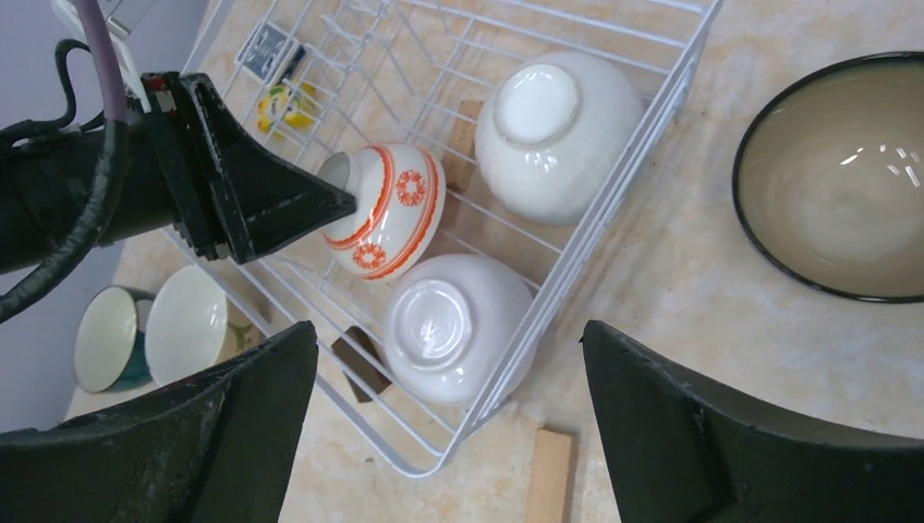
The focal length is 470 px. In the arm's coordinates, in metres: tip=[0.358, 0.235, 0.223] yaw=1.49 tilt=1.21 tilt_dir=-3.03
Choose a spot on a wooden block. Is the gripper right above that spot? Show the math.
Wooden block: at (556, 449)
Spot straight below the gripper: (590, 373)
Error right in the picture ≈ -0.023 m
Error up in the picture ≈ -0.049 m
Picture right, in the arm's axes = (cos(yaw), sin(yaw)) = (cos(1.49), sin(1.49)) = (0.081, 0.997)
Picture up, in the arm's axes = (-sin(yaw), cos(yaw)) = (-0.997, 0.081)
Move = error right * picture right + error up * picture up = -0.023 * (0.081, 0.997) + (-0.049) * (-0.997, 0.081) = (0.047, -0.027) m
Goal = tip + move = (0.358, 0.235) + (0.047, -0.027) = (0.405, 0.208) m
Distance to move = sqrt(0.047^2 + (-0.027)^2) = 0.054 m
Lined up (within 0.02 m)? 0.054 >= 0.02, so no
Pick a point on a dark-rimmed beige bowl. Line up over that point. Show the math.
Dark-rimmed beige bowl: at (829, 168)
Spot straight below the gripper: (590, 373)
Error right in the picture ≈ 0.153 m
Error up in the picture ≈ 0.111 m
Picture right, in the arm's axes = (cos(yaw), sin(yaw)) = (cos(1.49), sin(1.49)) = (0.081, 0.997)
Picture up, in the arm's axes = (-sin(yaw), cos(yaw)) = (-0.997, 0.081)
Move = error right * picture right + error up * picture up = 0.153 * (0.081, 0.997) + 0.111 * (-0.997, 0.081) = (-0.098, 0.162) m
Goal = tip + move = (0.358, 0.235) + (-0.098, 0.162) = (0.260, 0.397) m
Distance to move = sqrt((-0.098)^2 + 0.162^2) = 0.189 m
Lined up before moving (within 0.02 m)? 0.189 >= 0.02, so no
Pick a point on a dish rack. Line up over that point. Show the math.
Dish rack: at (409, 59)
Spot straight below the gripper: (590, 373)
Error right in the picture ≈ -0.148 m
Error up in the picture ≈ 0.303 m
Picture right, in the arm's axes = (cos(yaw), sin(yaw)) = (cos(1.49), sin(1.49)) = (0.081, 0.997)
Picture up, in the arm's axes = (-sin(yaw), cos(yaw)) = (-0.997, 0.081)
Move = error right * picture right + error up * picture up = -0.148 * (0.081, 0.997) + 0.303 * (-0.997, 0.081) = (-0.314, -0.123) m
Goal = tip + move = (0.358, 0.235) + (-0.314, -0.123) = (0.044, 0.112) m
Distance to move = sqrt((-0.314)^2 + (-0.123)^2) = 0.337 m
Lined up before moving (within 0.02 m)? 0.337 >= 0.02, so no
